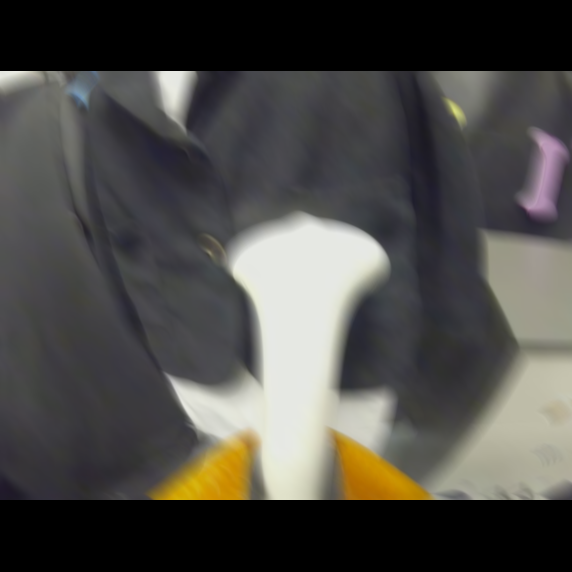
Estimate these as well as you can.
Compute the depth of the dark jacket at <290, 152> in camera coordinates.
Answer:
Its depth is about 224 mm.
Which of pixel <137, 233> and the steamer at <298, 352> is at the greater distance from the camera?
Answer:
pixel <137, 233>
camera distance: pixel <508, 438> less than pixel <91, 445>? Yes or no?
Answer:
Yes.
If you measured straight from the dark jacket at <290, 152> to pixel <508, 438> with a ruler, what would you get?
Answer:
Straight line: 463 mm.
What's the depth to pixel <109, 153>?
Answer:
The camera is 267 mm from pixel <109, 153>.
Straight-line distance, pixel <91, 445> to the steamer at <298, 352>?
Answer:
~1290 mm
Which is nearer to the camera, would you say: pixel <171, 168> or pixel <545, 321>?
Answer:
It looks like pixel <545, 321> is nearer.
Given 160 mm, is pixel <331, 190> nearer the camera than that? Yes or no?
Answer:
No.
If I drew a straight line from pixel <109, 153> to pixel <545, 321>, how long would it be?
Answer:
About 511 mm, straight-line.
